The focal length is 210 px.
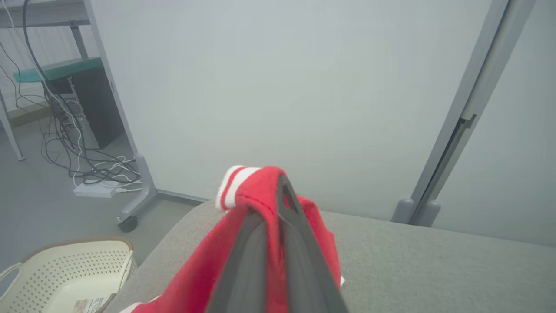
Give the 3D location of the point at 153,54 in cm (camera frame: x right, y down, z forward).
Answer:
(-31.0, -24.4, 52.9)

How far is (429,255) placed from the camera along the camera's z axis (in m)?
0.303

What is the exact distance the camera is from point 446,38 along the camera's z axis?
1.275 feet

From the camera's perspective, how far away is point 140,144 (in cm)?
70.0

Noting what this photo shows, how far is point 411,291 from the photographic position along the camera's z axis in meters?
0.255

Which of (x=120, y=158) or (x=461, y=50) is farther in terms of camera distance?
(x=120, y=158)

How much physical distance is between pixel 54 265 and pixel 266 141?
65.9 cm

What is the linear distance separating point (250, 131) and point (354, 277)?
16.51 inches

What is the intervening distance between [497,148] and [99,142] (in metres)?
1.584

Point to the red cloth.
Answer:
[259,190]

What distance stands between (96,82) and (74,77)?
122mm

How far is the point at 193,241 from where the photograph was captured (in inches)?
12.95

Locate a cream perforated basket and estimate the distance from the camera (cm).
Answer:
[56,278], 53.8 cm

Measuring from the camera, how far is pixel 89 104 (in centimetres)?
103.0

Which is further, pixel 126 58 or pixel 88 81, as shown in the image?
pixel 88 81

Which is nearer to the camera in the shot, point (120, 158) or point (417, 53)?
point (417, 53)

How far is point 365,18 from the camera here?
1.320ft

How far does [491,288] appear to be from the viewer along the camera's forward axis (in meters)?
0.253

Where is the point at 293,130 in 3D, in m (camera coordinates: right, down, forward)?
(0.044, -0.053, 0.557)
